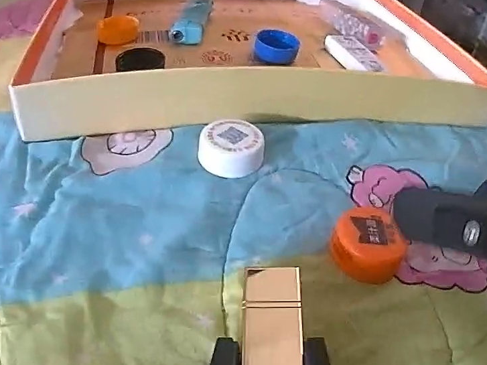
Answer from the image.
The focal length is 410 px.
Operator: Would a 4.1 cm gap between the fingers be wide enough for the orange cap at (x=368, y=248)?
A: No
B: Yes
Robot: B: Yes
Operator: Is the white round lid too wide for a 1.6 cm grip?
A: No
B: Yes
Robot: B: Yes
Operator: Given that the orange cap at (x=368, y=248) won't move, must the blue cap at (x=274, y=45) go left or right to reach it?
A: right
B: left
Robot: A: right
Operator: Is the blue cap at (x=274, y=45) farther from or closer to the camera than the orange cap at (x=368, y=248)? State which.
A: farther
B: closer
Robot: A: farther
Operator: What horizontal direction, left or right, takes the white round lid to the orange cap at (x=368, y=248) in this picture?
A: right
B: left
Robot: A: right
